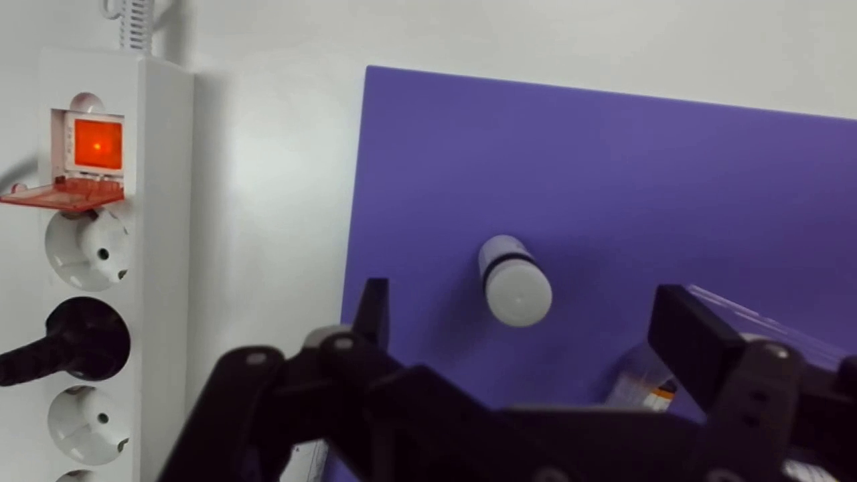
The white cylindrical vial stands 8 centimeters high.
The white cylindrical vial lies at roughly 16 centimeters from the camera.
